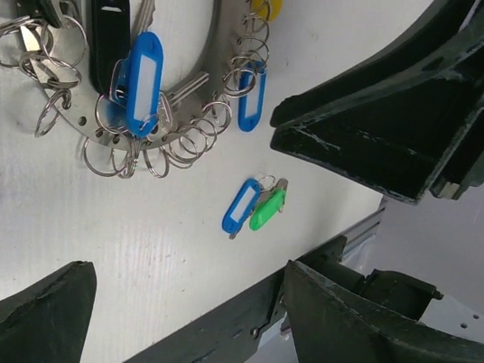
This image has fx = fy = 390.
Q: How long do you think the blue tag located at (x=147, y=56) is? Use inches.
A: 2.0 in.
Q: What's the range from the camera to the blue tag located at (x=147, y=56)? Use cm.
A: 19.4 cm.
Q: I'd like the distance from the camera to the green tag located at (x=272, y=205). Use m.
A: 0.369 m.
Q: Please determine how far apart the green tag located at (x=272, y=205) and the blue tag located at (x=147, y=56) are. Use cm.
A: 21.1 cm.
